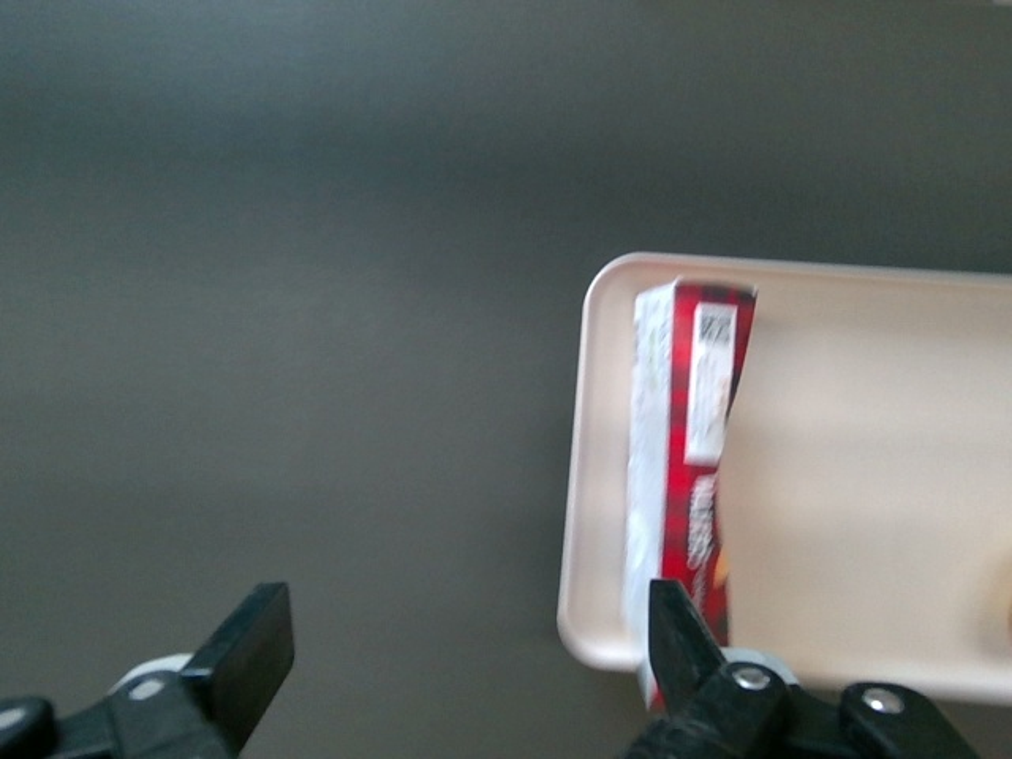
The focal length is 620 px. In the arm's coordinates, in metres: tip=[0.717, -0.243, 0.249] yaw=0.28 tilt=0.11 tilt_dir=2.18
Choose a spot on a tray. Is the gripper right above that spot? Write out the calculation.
Tray: at (865, 506)
Spot straight below the gripper: (503, 444)
Offset right in the picture: about 0.237 m
Offset up in the picture: about -0.043 m
Picture right, in the arm's axes = (cos(yaw), sin(yaw)) = (cos(0.28), sin(0.28)) = (0.961, 0.276)
Picture up, in the arm's axes = (-sin(yaw), cos(yaw)) = (-0.276, 0.961)
Move = offset right * picture right + offset up * picture up = 0.237 * (0.961, 0.276) + (-0.043) * (-0.276, 0.961) = (0.240, 0.024) m
New position = tip + move = (0.717, -0.243) + (0.240, 0.024) = (0.957, -0.219) m
Length of the move = sqrt(0.240^2 + 0.024^2) = 0.241 m
Lined up (within 0.02 m)? 0.241 >= 0.02, so no
